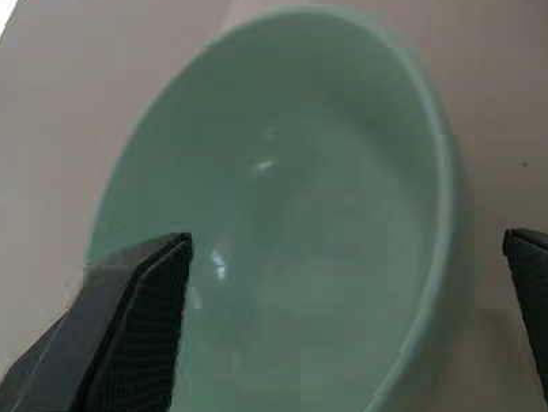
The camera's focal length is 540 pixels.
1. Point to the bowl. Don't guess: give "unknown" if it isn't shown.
(286, 241)
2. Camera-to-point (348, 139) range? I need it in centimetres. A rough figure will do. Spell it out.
Seventeen centimetres.
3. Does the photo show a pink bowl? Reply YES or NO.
NO.
